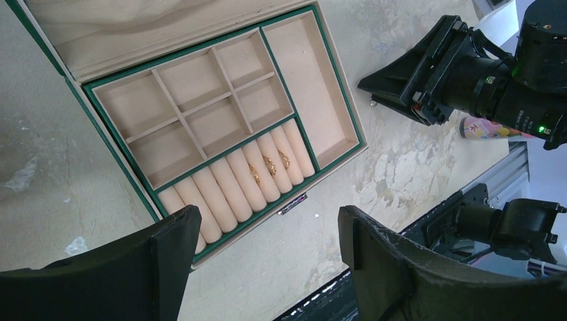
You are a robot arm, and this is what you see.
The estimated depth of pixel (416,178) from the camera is 0.473 metres.
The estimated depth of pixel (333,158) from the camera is 0.313 metres.
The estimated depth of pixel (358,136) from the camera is 0.325 metres.
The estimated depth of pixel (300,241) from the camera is 0.364 metres.
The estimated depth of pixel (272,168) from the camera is 0.274 metres.
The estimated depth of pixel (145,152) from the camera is 0.223 metres.
